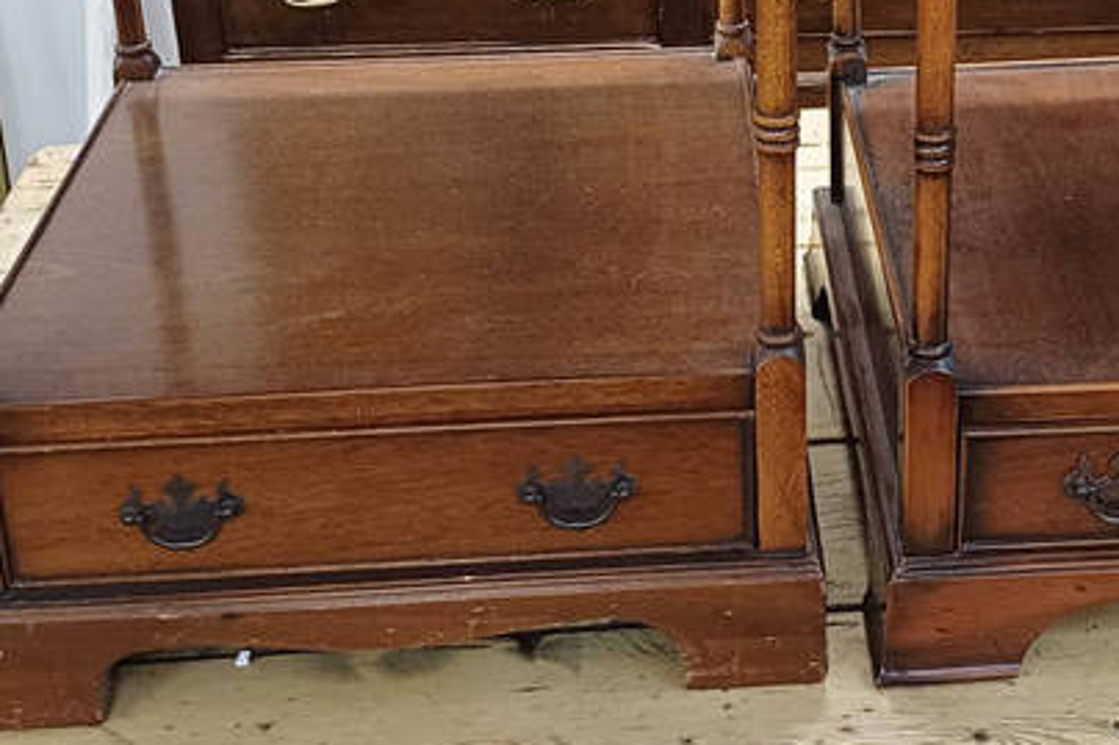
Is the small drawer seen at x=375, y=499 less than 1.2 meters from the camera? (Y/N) N.
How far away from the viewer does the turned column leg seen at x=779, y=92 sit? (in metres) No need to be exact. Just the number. 1.6
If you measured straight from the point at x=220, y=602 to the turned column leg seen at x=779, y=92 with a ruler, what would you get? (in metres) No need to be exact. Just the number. 0.4
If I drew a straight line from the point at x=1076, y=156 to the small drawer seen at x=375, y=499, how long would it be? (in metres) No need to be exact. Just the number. 0.5
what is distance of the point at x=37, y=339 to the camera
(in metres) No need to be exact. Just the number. 1.7
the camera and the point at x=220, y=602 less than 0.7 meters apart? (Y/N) N.
